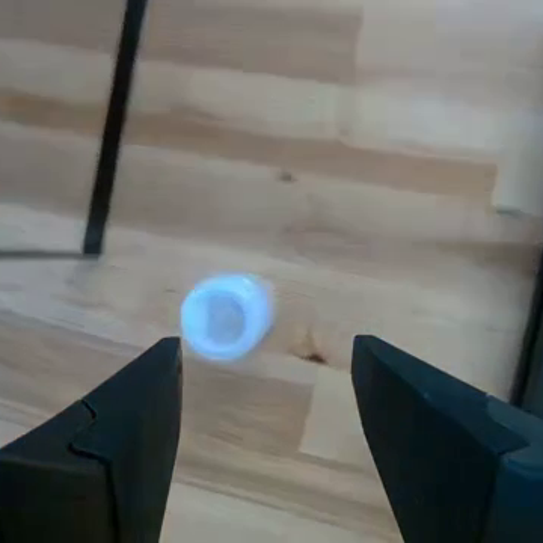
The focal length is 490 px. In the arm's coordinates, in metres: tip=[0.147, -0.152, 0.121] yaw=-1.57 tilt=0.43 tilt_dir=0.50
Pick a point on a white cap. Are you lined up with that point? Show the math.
White cap: pixel (227, 306)
Going straight down, the gripper lands at: (310, 314)
Offset right in the image ≈ -0.027 m
Offset up in the image ≈ 0.006 m
Image right, in the arm's axes = (cos(yaw), sin(yaw)) = (cos(-1.57), sin(-1.57)) = (0.001, -1.000)
Image up, in the arm's axes = (-sin(yaw), cos(yaw)) = (1.000, 0.001)
Move = offset right × image right + offset up × image up = -0.027 × (0.001, -1.000) + 0.006 × (1.000, 0.001) = (0.006, 0.027) m
New position = tip + move = (0.147, -0.152) + (0.006, 0.027) = (0.153, -0.125) m
Distance to move = √(0.006² + 0.027²) = 0.028 m
Lined up (within 0.02 m)? 0.028 ≥ 0.02, so no
